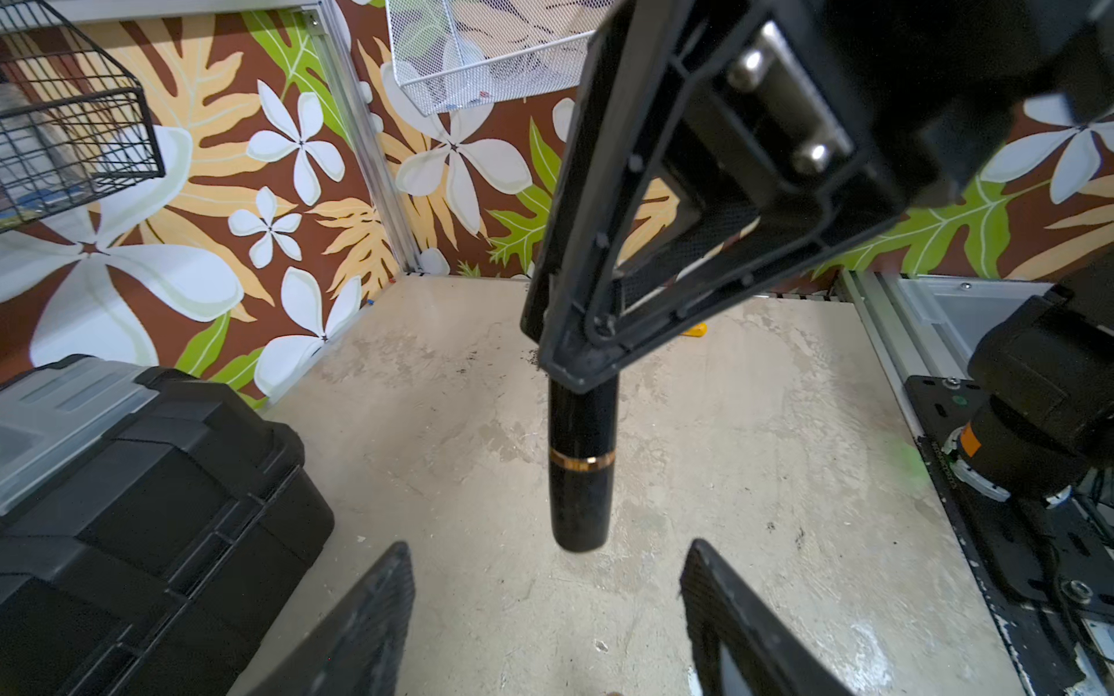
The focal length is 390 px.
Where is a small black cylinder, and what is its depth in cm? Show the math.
Position in the image: (582, 414)
Edge pixels: (549, 463), (613, 464)
Size in the image = √((613 - 549)² + (464 - 463)²) = 64 px
True size ≈ 1.8 cm
Depth = focal length · true size / size in the image = 390 · 1.8 / 64 = 11.0 cm
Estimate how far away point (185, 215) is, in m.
0.435
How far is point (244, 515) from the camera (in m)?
0.265
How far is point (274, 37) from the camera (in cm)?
50.7
